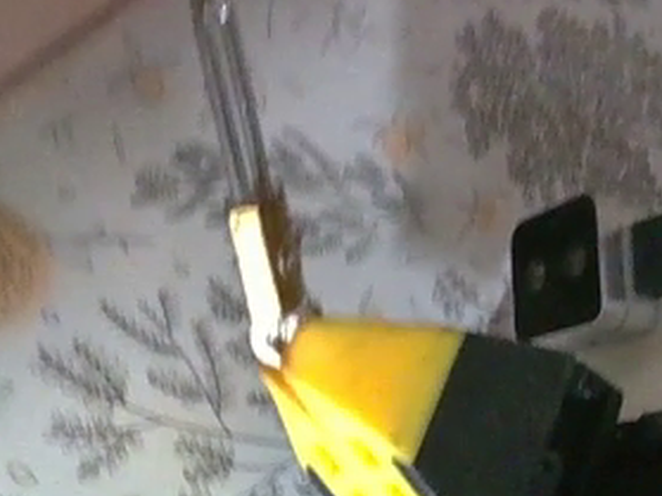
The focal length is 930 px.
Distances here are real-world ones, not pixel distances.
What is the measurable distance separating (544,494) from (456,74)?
6.48 inches

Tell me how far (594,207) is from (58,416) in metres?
0.156

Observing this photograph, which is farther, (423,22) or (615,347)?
(423,22)

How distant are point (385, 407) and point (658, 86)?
0.279 meters

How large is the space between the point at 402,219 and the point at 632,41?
0.172 metres

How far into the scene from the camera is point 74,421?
22.9 centimetres

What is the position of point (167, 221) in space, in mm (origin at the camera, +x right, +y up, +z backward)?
(-43, 7, -250)

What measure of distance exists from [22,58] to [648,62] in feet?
1.113

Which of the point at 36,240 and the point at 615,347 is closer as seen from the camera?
the point at 36,240

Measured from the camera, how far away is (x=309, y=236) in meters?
0.279

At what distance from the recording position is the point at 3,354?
0.722ft

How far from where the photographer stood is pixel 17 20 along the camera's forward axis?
140 millimetres

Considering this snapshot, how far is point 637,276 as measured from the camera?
0.257 meters

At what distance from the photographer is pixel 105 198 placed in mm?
239

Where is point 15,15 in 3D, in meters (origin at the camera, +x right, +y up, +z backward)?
(-0.046, 0.034, -0.139)

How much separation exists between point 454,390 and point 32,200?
0.110m

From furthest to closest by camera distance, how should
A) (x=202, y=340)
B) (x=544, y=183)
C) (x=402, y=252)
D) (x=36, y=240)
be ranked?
(x=544, y=183)
(x=402, y=252)
(x=202, y=340)
(x=36, y=240)

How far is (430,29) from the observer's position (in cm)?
32.1

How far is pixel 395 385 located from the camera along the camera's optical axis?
0.668ft

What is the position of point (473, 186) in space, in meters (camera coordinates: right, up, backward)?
(0.051, 0.022, -0.329)

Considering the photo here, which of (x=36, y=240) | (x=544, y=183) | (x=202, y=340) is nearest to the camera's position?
(x=36, y=240)

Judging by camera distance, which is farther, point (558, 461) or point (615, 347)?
point (615, 347)

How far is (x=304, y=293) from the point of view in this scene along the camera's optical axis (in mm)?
214
